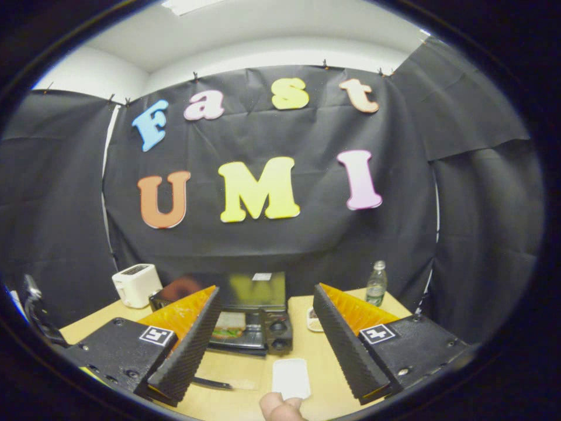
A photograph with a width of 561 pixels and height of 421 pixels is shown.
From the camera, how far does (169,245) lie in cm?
76.3

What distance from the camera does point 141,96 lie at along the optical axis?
2.249 feet

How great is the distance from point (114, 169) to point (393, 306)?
1427 millimetres

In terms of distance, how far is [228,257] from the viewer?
788 millimetres

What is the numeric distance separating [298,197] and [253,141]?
36.3 cm

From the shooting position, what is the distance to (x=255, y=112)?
824 mm

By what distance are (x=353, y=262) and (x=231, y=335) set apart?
0.607 meters

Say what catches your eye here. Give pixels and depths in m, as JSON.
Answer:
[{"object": "oven", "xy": [275, 327], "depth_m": 0.329}]

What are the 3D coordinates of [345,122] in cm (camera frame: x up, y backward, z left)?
(48.7, -79.3, -32.9)

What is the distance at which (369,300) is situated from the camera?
46.0 centimetres

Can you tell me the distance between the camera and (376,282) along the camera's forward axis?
0.456m

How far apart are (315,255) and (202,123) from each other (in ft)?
3.035

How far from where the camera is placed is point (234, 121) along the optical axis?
828 mm

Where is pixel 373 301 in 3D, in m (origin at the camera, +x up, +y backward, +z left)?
(-0.298, -0.445, -0.283)

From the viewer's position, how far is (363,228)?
2.555 ft
